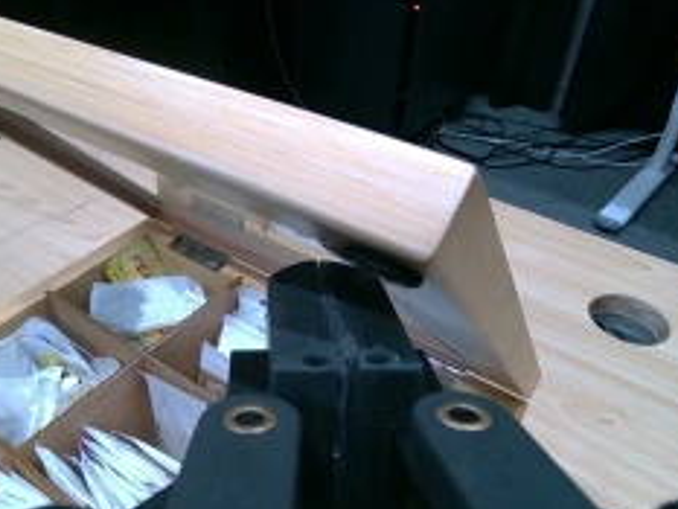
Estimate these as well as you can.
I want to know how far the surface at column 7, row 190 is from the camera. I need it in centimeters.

50.9cm.

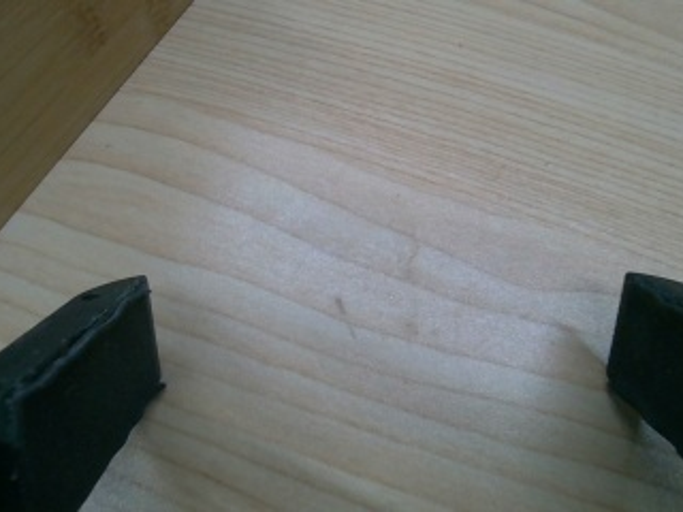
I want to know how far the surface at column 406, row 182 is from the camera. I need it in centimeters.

11.7cm.

